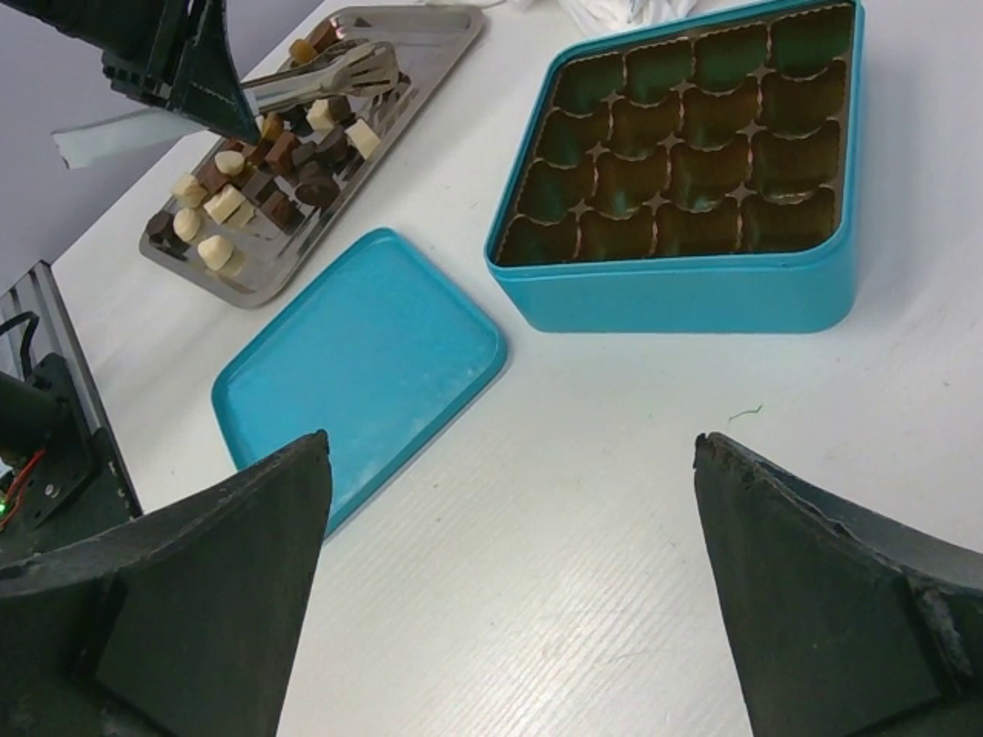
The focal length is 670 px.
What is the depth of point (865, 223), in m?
0.341
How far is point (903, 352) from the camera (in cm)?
29.9
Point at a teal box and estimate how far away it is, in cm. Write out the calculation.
Pixel: (671, 229)
Edge pixels: (514, 163), (854, 167)
Span in pixels = sqrt((854 - 514)^2 + (167 - 163)^2) = 340 px
Physical span: about 18.5 cm
Depth = focal length * physical span / span in pixels = 670 * 18.5 / 340 = 36.5 cm
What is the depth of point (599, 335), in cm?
37.6
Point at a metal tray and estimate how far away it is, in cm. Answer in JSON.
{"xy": [432, 34], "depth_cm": 63.9}
